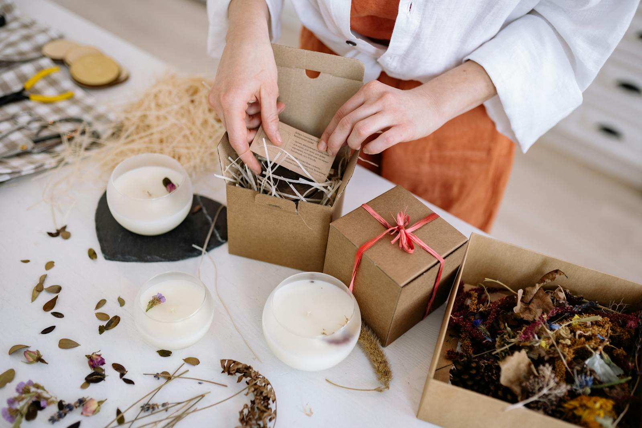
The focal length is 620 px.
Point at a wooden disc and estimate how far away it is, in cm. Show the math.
Location: (94, 70)
Edges: (69, 69), (119, 70)
Size in the image = sqrt((119 - 69)**2 + (70 - 69)**2) = 50 px
True size ~ 6.5 cm
Distance = focal length * true size / size in the image = 620 * 6.5 / 50 = 80.6 cm
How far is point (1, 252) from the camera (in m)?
0.607
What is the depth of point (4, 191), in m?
0.664
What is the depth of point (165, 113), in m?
0.755
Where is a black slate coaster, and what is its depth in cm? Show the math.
Location: (165, 242)
Edges: (98, 242), (226, 228)
Size in the image = sqrt((226 - 98)**2 + (242 - 228)**2) = 129 px
True size ~ 13.2 cm
Distance = focal length * true size / size in the image = 620 * 13.2 / 129 = 63.4 cm
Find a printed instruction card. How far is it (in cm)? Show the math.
Location: (297, 151)
Edges: (256, 134), (331, 167)
Size in the image = sqrt((331 - 256)**2 + (167 - 134)**2) = 82 px
True size ~ 8.0 cm
Distance = focal length * true size / size in the image = 620 * 8.0 / 82 = 60.5 cm
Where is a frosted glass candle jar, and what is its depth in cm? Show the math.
Location: (311, 321)
Edges: (302, 272), (322, 370)
Size in the image = sqrt((322 - 302)**2 + (370 - 272)**2) = 100 px
True size ~ 8.6 cm
Distance = focal length * true size / size in the image = 620 * 8.6 / 100 = 53.3 cm
